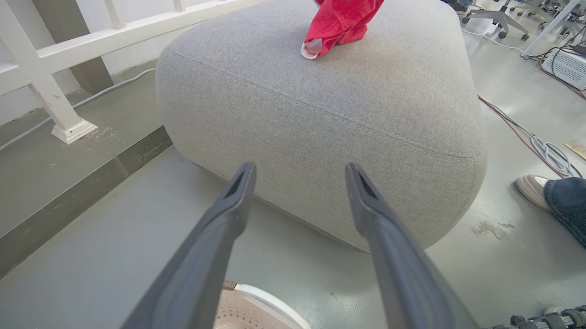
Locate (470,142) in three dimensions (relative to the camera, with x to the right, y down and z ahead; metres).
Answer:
(0.213, -0.016, 0.261)

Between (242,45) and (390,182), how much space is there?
0.29 meters

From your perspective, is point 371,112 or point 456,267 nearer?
point 371,112

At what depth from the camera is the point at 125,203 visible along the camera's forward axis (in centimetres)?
49.5

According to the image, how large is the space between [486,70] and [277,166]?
1.65 m

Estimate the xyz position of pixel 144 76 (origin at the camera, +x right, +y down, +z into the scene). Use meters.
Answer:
(-0.498, -0.269, 0.738)

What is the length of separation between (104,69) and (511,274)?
1.23 meters

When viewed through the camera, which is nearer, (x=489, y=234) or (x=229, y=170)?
(x=229, y=170)

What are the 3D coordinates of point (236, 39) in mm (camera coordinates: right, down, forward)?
(-89, -184, 349)

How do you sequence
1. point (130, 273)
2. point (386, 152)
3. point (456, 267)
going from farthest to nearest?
point (456, 267) → point (130, 273) → point (386, 152)

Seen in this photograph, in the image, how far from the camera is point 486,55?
1534 mm

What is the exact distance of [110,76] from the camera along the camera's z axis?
0.71 metres

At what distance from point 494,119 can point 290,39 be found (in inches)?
41.33

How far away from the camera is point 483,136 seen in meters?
0.28

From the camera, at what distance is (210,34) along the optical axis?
36.2 centimetres

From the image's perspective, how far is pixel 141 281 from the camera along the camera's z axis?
1.295 ft

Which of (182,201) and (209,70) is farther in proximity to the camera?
(182,201)

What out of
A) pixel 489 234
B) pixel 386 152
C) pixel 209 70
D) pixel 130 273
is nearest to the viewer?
pixel 386 152

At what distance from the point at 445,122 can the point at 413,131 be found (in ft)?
0.15

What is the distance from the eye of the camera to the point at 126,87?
2.241 ft

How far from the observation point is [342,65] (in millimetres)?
312

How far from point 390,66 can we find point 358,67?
1.95 inches

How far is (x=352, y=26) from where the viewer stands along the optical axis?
0.971 ft
